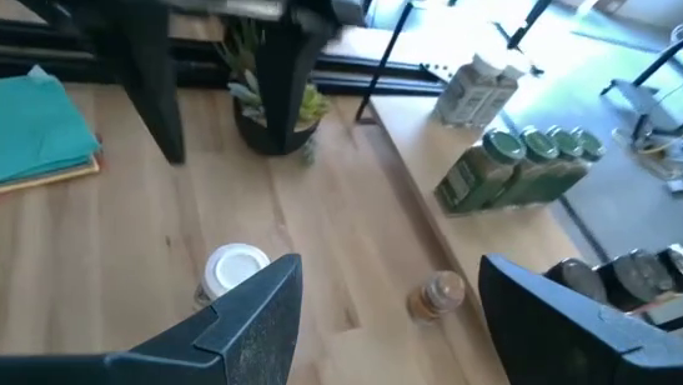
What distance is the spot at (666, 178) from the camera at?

265.5 cm

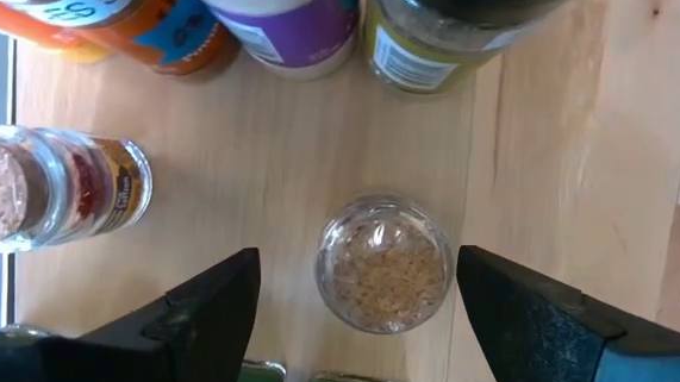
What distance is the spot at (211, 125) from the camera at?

15.7 cm

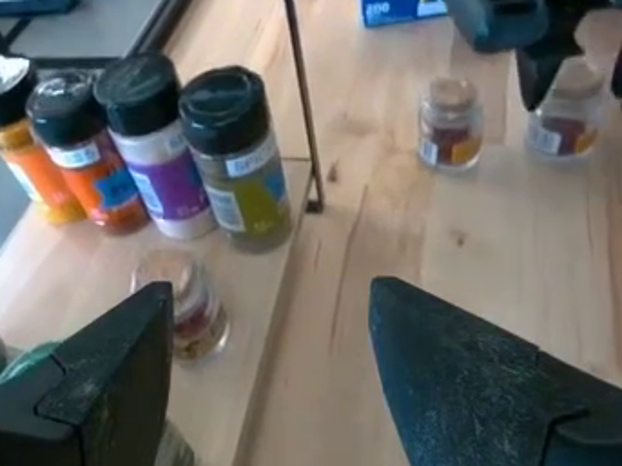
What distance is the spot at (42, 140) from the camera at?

30.3 cm

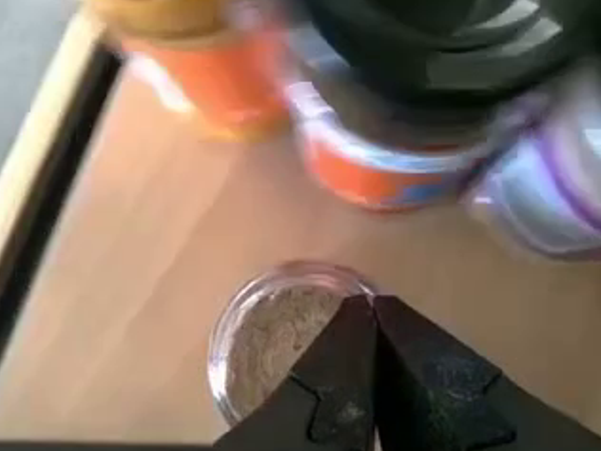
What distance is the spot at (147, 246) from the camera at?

16.8 cm

